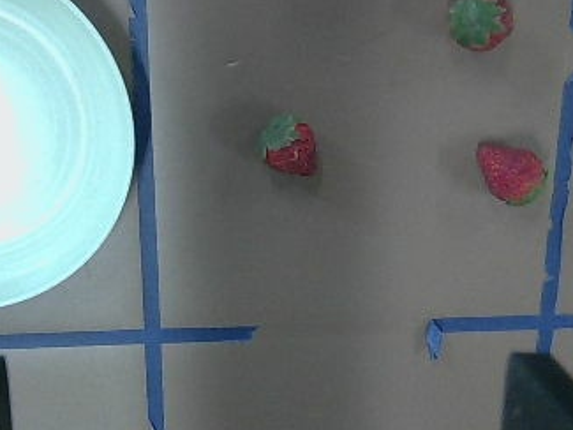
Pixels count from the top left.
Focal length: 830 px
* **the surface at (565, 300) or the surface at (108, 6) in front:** The surface at (108, 6).
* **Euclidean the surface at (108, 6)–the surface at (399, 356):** 27.3 centimetres.
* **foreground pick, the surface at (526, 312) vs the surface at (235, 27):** The surface at (235, 27).
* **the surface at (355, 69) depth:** 45.9 centimetres.
